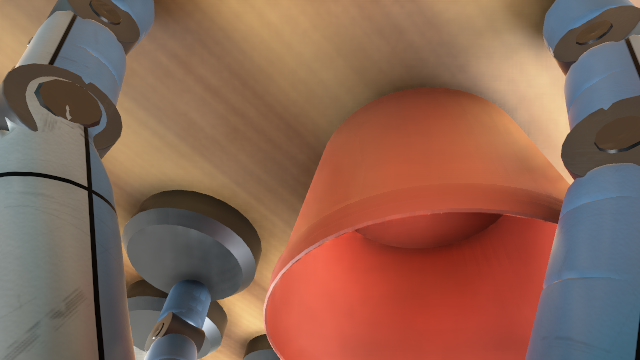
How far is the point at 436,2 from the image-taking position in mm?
106

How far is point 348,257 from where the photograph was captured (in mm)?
151

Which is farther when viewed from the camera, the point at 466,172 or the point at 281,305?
the point at 281,305

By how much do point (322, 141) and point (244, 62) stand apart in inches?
1.48

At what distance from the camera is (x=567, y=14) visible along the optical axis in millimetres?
90

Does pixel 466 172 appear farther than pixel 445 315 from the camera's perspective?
No

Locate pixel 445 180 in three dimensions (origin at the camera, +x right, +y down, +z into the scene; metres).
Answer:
(0.024, 0.000, 0.074)

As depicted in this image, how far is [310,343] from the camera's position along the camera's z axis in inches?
4.67

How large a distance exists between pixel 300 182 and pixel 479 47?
0.078 meters

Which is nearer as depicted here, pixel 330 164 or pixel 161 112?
pixel 330 164

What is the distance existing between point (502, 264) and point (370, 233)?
0.051 metres

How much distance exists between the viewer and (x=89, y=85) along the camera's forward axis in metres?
0.068

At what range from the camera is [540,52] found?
0.364 ft

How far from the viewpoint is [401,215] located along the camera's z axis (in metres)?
0.068

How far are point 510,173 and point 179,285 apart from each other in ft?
0.465

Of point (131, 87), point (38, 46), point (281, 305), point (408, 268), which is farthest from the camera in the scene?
point (408, 268)

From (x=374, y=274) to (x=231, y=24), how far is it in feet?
0.340

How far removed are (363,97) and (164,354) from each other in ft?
0.367

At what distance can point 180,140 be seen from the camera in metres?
0.145

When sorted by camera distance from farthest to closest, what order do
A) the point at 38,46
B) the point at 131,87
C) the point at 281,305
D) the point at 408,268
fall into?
1. the point at 408,268
2. the point at 131,87
3. the point at 281,305
4. the point at 38,46

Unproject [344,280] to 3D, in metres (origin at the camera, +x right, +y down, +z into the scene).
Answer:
(0.009, 0.037, 0.143)

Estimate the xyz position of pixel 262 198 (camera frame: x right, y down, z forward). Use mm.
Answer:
(-24, 8, 159)

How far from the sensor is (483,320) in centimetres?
13.3
